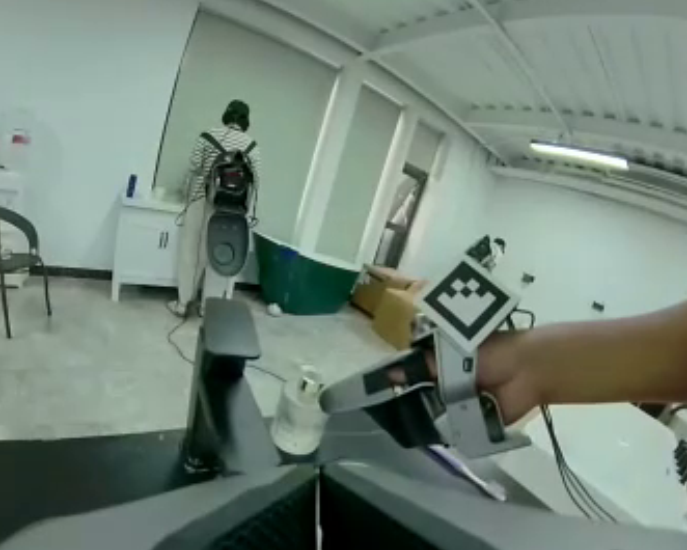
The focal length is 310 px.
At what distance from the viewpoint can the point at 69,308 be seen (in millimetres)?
1678

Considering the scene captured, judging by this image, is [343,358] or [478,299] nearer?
[478,299]

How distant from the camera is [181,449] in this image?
0.28 m

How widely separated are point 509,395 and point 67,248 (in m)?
3.01

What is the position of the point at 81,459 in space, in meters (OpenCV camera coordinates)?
(-0.259, 0.177, 0.215)

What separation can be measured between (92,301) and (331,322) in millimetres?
2050

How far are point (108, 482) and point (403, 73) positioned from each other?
3.93 meters

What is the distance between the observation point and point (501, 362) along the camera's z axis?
0.779 ft

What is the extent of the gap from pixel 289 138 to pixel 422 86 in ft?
5.50

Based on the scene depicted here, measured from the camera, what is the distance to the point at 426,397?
27.1 cm

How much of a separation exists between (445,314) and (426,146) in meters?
4.45

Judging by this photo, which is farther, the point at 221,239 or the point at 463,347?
the point at 221,239

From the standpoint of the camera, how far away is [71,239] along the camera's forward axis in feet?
6.69

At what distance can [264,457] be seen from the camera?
0.586ft

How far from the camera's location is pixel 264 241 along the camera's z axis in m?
2.68

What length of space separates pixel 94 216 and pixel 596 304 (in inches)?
228.62

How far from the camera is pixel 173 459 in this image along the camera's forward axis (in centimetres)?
26.3

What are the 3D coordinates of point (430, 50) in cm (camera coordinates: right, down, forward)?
(88.7, -225.4, 281.8)

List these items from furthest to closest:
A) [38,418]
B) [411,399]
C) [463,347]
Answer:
[38,418]
[411,399]
[463,347]

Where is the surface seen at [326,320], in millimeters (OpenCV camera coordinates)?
(-159, 442, 3002)

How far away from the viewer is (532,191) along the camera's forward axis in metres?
4.60

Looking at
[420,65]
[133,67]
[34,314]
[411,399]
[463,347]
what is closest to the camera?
[463,347]

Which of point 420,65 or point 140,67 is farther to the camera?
point 420,65
